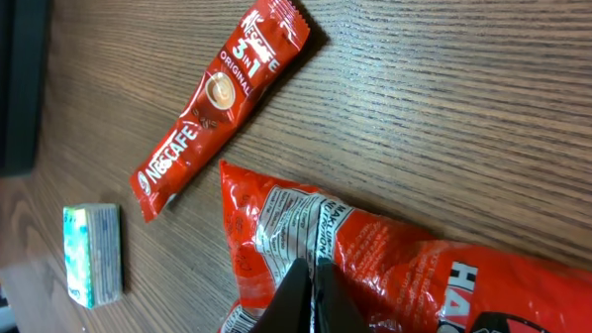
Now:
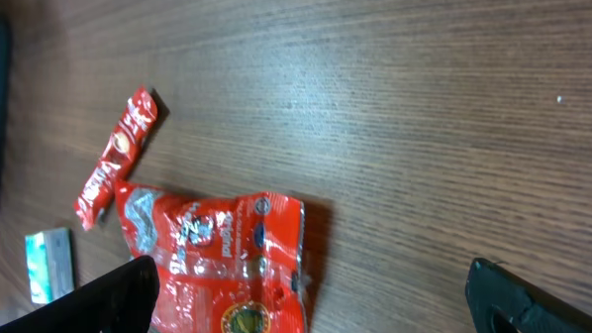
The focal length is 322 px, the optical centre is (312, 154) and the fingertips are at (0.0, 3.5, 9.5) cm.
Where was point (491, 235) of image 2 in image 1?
out of view
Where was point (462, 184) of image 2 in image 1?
out of view
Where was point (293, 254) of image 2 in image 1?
out of view
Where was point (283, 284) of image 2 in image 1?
out of view
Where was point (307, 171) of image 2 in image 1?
out of view
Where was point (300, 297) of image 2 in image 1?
out of view
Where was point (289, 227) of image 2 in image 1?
out of view
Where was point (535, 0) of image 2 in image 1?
out of view
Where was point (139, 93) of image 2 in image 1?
[267, 0]
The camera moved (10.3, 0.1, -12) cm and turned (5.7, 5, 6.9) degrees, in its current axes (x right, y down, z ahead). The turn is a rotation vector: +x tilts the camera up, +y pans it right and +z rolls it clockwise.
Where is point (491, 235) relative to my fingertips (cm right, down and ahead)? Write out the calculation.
Match in image 1: out of view, so can't triangulate
Depth ≈ 13.4 cm
Right of the camera = (x − centre x) × depth / focal length = (491 − 312) × 13.4 / 322 = 7.4 cm
Down from the camera = (y − centre y) × depth / focal length = (235 − 154) × 13.4 / 322 = 3.4 cm
From the fingertips = (right, down, depth) − fingertips = (7.4, 3.4, 13.4) − (0.0, 3.5, 9.5) = (7.4, -0.1, 3.9) cm
Between the fingers? no
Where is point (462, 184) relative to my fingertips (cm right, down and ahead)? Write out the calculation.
Match in image 1: out of view, so can't triangulate
Depth ≈ 14.0 cm
Right of the camera = (x − centre x) × depth / focal length = (462 − 312) × 14.0 / 322 = 6.5 cm
Down from the camera = (y − centre y) × depth / focal length = (184 − 154) × 14.0 / 322 = 1.3 cm
From the fingertips = (right, down, depth) − fingertips = (6.5, 1.3, 14.0) − (0.0, 3.5, 9.5) = (6.5, -2.2, 4.5) cm
Between the fingers? no
